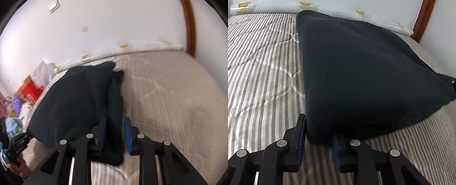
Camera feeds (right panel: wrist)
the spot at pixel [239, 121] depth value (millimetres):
117
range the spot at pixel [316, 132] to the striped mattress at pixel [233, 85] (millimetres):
148
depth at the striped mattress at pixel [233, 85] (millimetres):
144
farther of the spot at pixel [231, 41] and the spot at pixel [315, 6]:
spot at pixel [315, 6]
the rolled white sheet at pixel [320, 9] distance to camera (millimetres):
421
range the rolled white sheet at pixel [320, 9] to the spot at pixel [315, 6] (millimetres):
21
